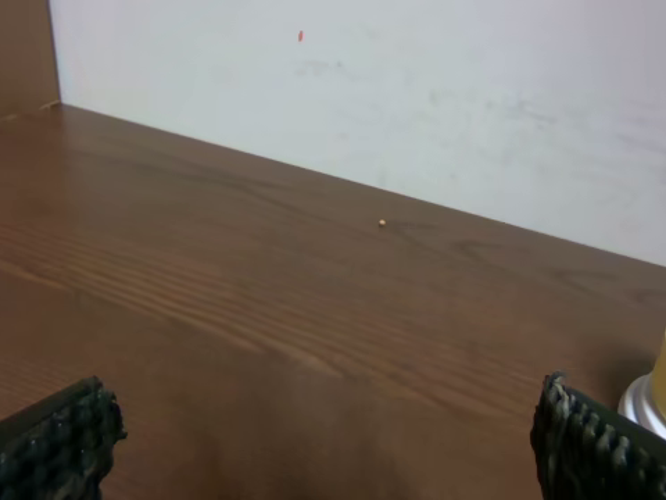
The camera is separated from the surface at (24, 167) by 19.0 inches.
The distance from the camera to the surface at (194, 274) is 15.2 inches.
The direct distance between the surface at (194, 274) and the surface at (169, 32) works out to 14.6 inches.
The camera is separated from the surface at (169, 32) by 22.9 inches.
From the surface at (658, 128) to the surface at (24, 167) it is 28.0 inches.
